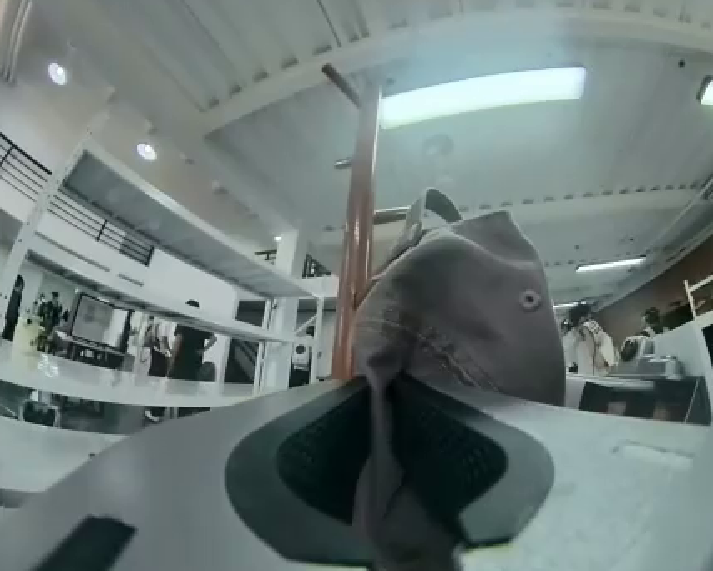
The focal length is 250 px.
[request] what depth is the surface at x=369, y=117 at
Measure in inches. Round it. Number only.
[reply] 13
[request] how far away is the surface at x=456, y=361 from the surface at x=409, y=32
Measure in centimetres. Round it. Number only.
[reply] 159
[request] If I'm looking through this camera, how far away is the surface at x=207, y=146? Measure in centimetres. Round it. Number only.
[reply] 172
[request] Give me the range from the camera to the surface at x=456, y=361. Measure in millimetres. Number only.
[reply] 109
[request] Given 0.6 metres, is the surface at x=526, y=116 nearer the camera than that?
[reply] No
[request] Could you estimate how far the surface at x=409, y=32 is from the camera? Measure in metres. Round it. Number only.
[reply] 0.91
